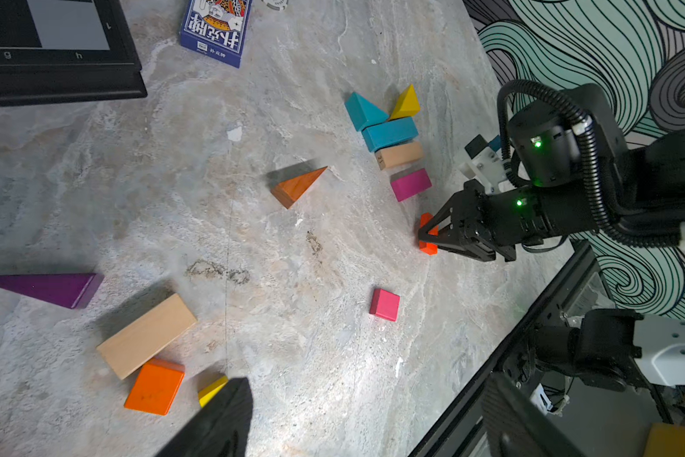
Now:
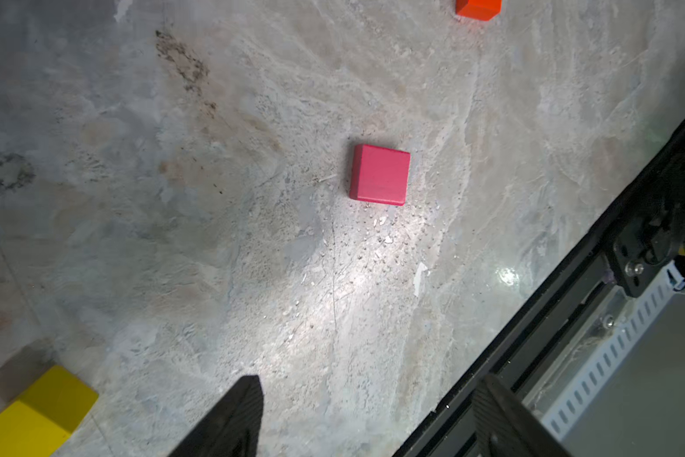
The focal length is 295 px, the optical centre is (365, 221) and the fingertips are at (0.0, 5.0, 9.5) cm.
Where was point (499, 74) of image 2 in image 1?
[438, 266]
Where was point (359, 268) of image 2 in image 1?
[369, 353]
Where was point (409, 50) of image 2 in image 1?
[400, 250]
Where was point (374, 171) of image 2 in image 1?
[383, 302]
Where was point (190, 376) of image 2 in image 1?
[279, 399]
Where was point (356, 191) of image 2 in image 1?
[374, 311]
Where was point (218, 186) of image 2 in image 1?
[315, 297]
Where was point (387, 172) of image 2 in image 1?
[388, 304]
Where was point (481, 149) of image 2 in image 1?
[431, 300]
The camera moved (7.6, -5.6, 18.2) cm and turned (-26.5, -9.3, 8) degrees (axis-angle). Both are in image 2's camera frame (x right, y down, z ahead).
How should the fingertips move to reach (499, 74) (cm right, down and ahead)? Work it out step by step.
In image 1: (438, 266)
Lens distortion: small, but non-square pixels can throw off triangulation
Depth by eye ≈ 20.2 cm
Right of the camera ≈ 9.2 cm
Down from the camera ≈ -9.5 cm
From the fingertips = (right, down, depth) − fingertips = (9.2, -9.5, 20.2) − (0.0, 5.0, 9.5) = (9.2, -14.5, 10.7) cm
Between the fingers? no
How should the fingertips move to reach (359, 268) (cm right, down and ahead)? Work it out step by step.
In image 1: (369, 353)
Lens distortion: small
Without the rotation = (369, 353) rotated by (26.5, 9.3, -8) degrees = (424, 205)
Shift in x = 424 − 359 = 65 px
Pixels from centre = 424 − 365 = 59 px
Depth = (focal length × move right − pixels from centre × move ahead) ÷ shift = (295 × 7.6 − 59 × 18.2) ÷ 65 = (2242 − 1073.8) ÷ 65 = 1168.2 ÷ 65 = 18.0 cm
Right of the camera ≈ -0.3 cm
Down from the camera ≈ 2.7 cm
From the fingertips = (right, down, depth) − fingertips = (-0.3, 2.7, 18.0) − (0.0, 5.0, 9.5) = (-0.3, -2.3, 8.5) cm
Between the fingers? no
